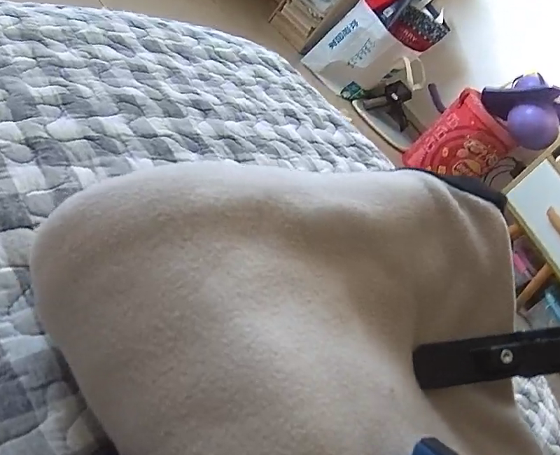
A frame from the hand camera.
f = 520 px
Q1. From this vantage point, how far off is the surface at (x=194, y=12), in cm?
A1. 172.4 centimetres.

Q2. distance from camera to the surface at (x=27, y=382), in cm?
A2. 14.1 centimetres.

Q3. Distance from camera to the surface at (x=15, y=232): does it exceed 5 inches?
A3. Yes.

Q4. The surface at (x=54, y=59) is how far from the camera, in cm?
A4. 27.7 centimetres.

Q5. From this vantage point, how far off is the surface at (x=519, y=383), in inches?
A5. 13.4 inches.

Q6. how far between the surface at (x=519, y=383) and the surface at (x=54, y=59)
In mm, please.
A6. 378 millimetres.

